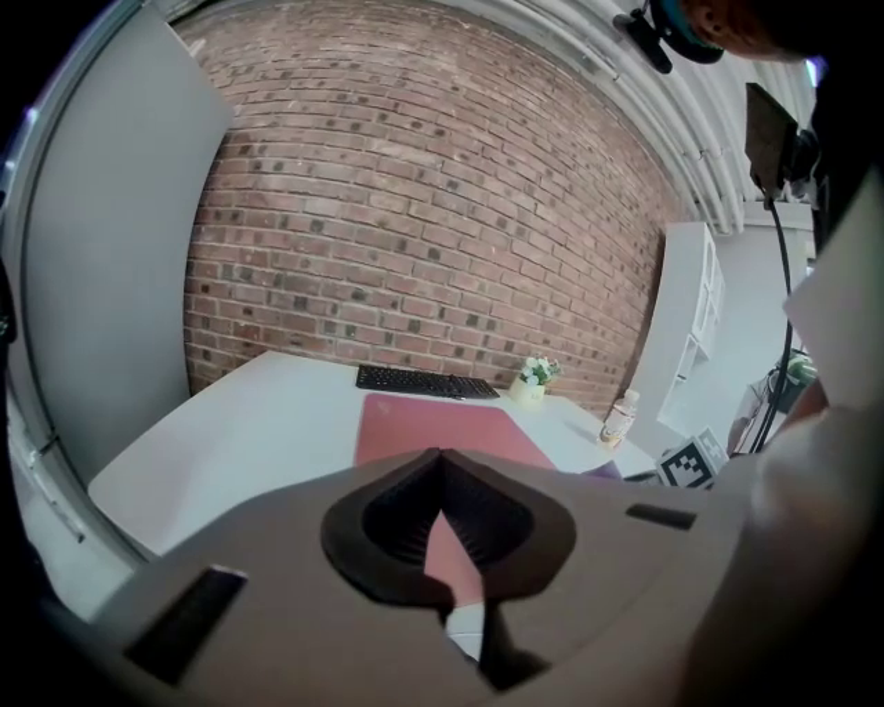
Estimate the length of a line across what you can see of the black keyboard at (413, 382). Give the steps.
Actual size ≈ 43.5 cm
Edges: (358, 376), (497, 392)
Size in the image = √((497 − 358)² + (392 − 376)²) = 140 px
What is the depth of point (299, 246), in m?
0.51
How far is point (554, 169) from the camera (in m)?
0.61
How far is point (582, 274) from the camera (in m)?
0.77
